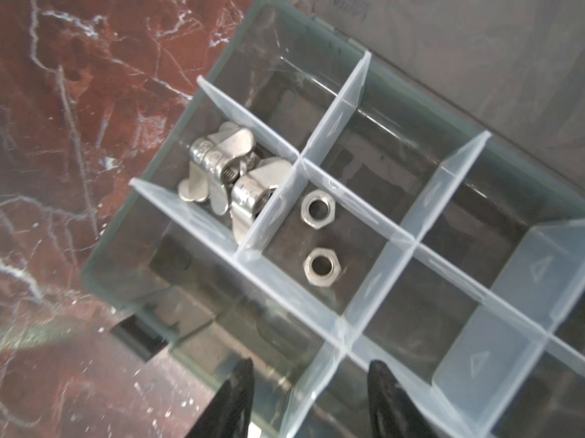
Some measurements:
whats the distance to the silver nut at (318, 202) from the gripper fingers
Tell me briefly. 11.5 centimetres away.
